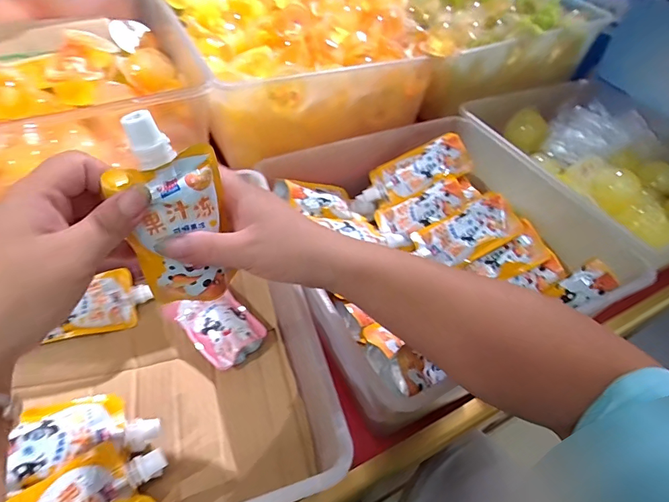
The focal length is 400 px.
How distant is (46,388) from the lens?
0.371 m

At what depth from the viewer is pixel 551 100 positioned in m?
0.616

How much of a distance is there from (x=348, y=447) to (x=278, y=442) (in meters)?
0.119

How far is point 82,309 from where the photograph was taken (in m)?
0.400

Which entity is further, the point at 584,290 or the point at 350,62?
the point at 350,62

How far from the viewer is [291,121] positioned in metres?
0.450

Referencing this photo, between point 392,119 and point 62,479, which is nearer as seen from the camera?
point 62,479

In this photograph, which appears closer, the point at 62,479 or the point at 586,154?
the point at 62,479

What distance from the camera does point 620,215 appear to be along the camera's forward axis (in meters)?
0.491

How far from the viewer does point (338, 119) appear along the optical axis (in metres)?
0.478

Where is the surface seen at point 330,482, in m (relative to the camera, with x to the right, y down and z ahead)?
(-0.003, 0.139, 0.240)

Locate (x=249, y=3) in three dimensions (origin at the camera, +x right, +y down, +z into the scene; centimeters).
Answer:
(-11.5, -33.5, 54.3)

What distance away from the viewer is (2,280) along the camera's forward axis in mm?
177

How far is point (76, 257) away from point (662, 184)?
0.689 metres

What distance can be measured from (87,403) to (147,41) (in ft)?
1.553

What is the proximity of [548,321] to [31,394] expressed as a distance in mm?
433

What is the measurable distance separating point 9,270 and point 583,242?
1.561 ft

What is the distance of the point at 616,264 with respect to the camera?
398 millimetres

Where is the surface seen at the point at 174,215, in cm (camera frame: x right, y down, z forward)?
(-9.3, -2.0, 23.3)

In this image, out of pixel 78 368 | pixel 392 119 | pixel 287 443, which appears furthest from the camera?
pixel 392 119

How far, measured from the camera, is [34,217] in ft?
0.625

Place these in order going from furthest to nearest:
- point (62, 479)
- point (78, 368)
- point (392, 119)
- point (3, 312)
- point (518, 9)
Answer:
point (518, 9), point (392, 119), point (78, 368), point (62, 479), point (3, 312)

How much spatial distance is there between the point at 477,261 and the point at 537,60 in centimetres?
36.7
